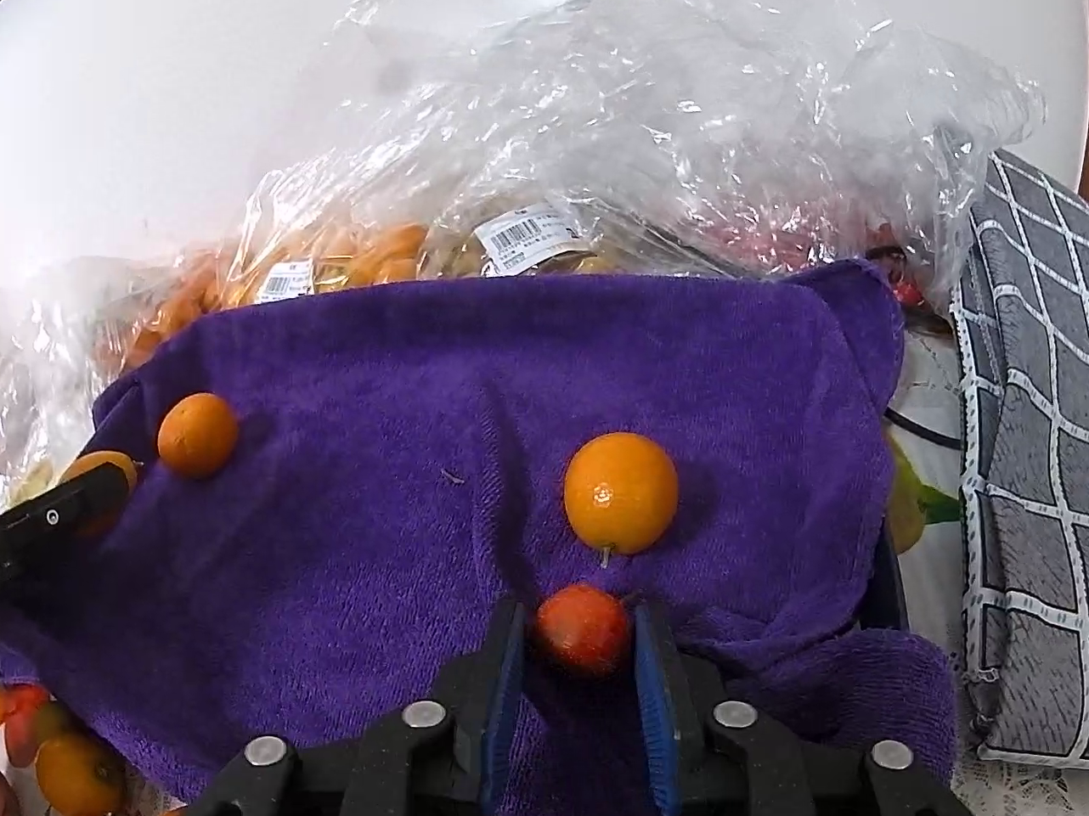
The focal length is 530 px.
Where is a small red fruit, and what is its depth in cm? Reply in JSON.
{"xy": [579, 626], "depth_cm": 11.0}
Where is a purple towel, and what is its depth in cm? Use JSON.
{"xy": [296, 595], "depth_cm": 15.0}
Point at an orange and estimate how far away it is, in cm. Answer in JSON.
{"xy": [622, 481], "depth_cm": 13.4}
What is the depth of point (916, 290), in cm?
20.2
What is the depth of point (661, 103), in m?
0.221
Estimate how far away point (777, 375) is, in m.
0.173
